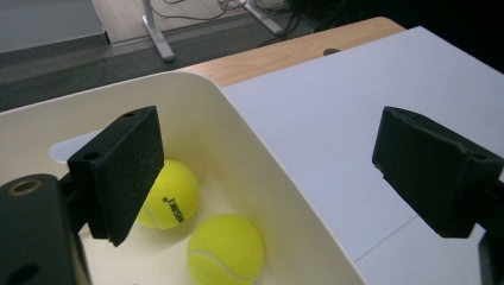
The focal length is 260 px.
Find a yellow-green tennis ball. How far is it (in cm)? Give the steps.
Location: (225, 246)
Edge pixels: (188, 249), (263, 249)
Span in the image = 263 - 188 = 75 px
Real span ≈ 6.2 cm
Distance from the camera = focal length * real span / span in the image = 260 * 6.2 / 75 = 21.5 cm
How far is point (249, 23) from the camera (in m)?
1.898
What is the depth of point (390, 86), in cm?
45.3
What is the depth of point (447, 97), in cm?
44.9
